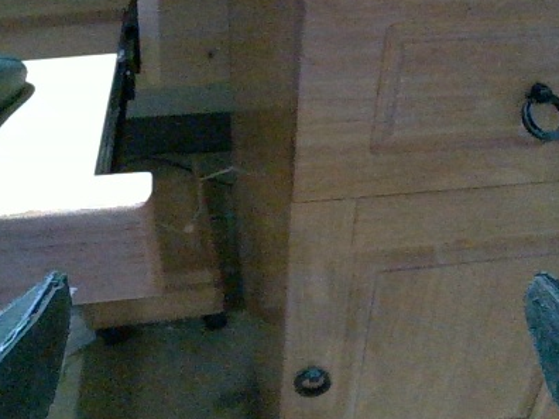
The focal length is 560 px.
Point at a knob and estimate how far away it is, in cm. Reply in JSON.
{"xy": [312, 380], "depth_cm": 64.8}
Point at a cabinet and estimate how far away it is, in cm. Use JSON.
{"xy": [475, 246], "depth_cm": 56.3}
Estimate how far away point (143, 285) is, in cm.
22.7
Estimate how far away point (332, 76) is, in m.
0.430
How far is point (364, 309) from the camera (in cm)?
59.4
